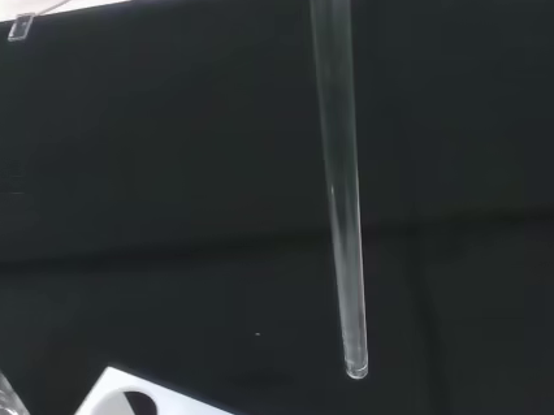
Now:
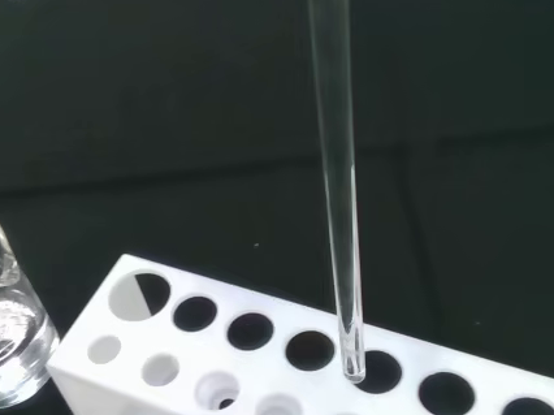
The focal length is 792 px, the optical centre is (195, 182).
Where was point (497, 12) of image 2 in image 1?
[517, 72]
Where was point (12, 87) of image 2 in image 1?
[7, 144]
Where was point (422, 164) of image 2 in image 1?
[436, 246]
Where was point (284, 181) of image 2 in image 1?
[288, 261]
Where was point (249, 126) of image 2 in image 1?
[252, 196]
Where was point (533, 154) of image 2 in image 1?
out of view
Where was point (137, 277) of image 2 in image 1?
[122, 393]
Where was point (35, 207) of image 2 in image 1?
[25, 282]
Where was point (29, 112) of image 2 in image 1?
[23, 172]
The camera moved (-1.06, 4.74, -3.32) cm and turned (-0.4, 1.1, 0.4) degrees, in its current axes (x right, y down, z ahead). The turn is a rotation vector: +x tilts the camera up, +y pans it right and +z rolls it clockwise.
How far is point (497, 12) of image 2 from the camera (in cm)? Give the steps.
Match in image 1: (517, 72)
Lens distortion: small
Corrected for the turn = (517, 72) rotated by (0.4, -1.1, -0.4) degrees = (499, 65)
Disparity in y = 65 - 12 = 53 px
Pixels from centre = 65 - 182 = -117 px
Depth = (focal length * move down - pixels from centre * move ahead) / disparity = (792 * 4.74 - (-117) * (-3.32)) / 53 = (3754.08 - 388.44) / 53 = 3365.64 / 53 = 63.5 cm
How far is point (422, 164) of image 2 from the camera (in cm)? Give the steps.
Match in image 1: (436, 246)
Lens distortion: small
Corrected for the turn = (436, 246) rotated by (0.4, -1.1, -0.4) degrees = (420, 238)
Disparity in y = 238 - 164 = 74 px
Pixels from centre = 238 - 182 = 56 px
Depth = (focal length * move down - pixels from centre * move ahead) / disparity = (792 * 4.74 - 56 * (-3.32)) / 74 = (3754.08 - (-185.92)) / 74 = 3940 / 74 = 53.2 cm
